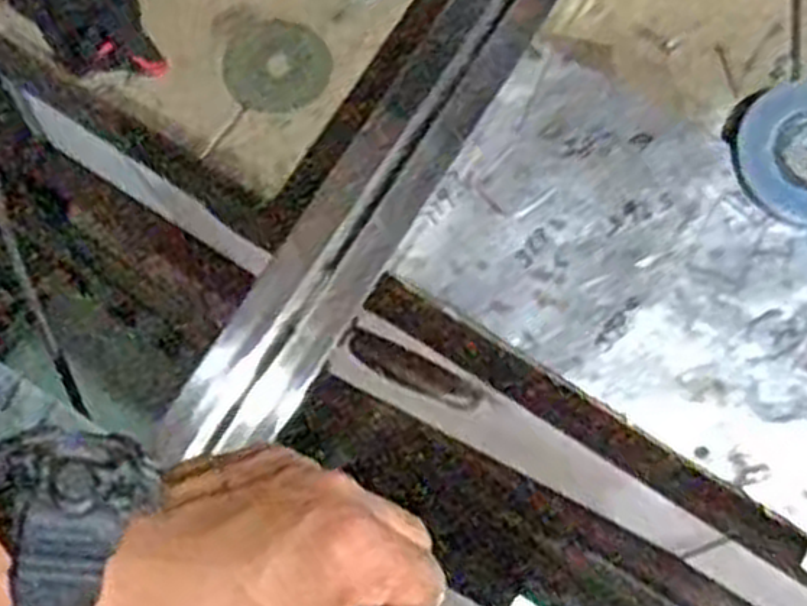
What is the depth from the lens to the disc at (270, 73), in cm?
72.4
